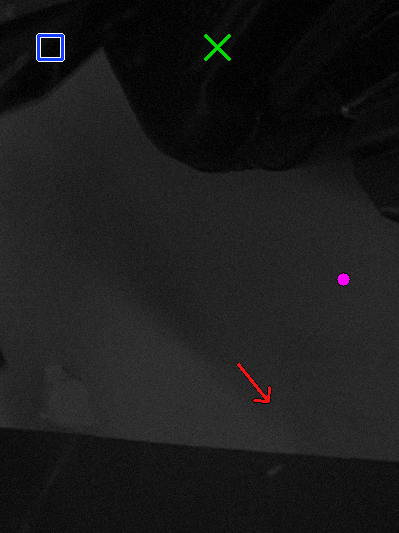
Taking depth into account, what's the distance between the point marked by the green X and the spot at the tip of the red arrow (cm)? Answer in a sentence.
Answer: The segment joining the point marked by the green X and the spot at the tip of the red arrow has a length of 12.2 centimetres.
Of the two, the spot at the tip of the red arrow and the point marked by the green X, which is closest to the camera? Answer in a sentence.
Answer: In this photo, of the spot at the tip of the red arrow and the point marked by the green X, the one closer to the camera is the point marked by the green X.
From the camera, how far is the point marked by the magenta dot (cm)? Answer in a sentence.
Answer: The distance between the lens and the point marked by the magenta dot is 16.5 centimetres.
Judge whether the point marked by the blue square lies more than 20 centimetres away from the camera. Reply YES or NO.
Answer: NO
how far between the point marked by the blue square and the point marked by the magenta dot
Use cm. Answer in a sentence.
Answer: In the real scene, the point marked by the blue square and the point marked by the magenta dot are separated by 9.0 centimetres, point to point.
